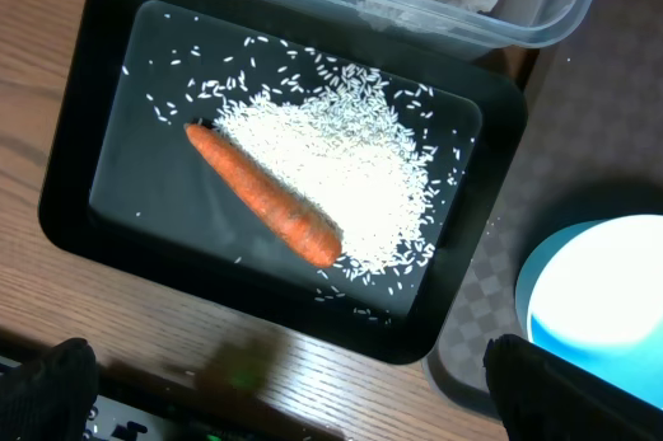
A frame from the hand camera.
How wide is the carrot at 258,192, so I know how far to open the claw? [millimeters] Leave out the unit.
27

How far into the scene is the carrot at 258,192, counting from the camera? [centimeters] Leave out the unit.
27.0

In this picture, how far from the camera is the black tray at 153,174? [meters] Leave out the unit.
0.297

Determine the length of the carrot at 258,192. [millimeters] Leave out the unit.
134

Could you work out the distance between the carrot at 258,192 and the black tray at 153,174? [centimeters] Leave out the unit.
8.3

